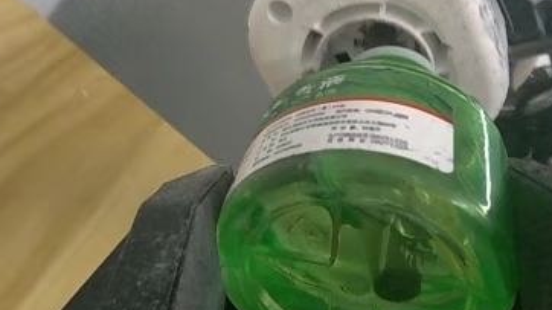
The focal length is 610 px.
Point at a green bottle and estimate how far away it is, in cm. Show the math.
Position in the image: (366, 240)
Edge pixels: (219, 222), (506, 199)
Size in the image = √((506 − 219)² + (222 − 199)²) = 288 px
Actual size ≈ 4.2 cm
Depth = focal length × actual size / size in the image = 610 × 4.2 / 288 = 8.9 cm
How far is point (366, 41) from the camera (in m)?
0.144
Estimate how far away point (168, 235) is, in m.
0.074
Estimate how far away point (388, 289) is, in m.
0.093
